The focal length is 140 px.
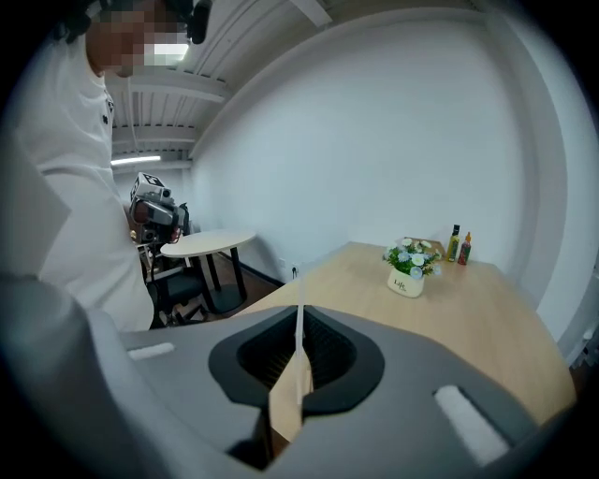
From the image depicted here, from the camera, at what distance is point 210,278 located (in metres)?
1.969

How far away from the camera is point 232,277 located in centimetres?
204.6

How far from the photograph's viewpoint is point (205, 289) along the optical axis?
3.965 ft

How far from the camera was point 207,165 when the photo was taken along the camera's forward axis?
2452 mm

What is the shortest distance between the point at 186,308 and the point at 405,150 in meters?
2.471

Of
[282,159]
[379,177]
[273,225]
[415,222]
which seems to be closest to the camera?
[415,222]

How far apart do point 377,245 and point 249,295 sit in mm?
1533

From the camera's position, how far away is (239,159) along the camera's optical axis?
1.694 m

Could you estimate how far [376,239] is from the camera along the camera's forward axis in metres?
0.919

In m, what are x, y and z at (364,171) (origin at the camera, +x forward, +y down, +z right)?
(0.858, -0.452, 0.433)

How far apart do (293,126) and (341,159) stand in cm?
59.1

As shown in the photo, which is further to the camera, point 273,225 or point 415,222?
point 273,225

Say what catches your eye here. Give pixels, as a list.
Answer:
- card (298, 348)

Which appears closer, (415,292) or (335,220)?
(415,292)

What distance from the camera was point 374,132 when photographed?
2.414ft

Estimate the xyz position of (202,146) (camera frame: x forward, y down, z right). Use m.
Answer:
(2.516, -2.114, -2.254)

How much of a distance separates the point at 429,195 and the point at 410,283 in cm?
62.8

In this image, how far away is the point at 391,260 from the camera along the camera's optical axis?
0.452 meters
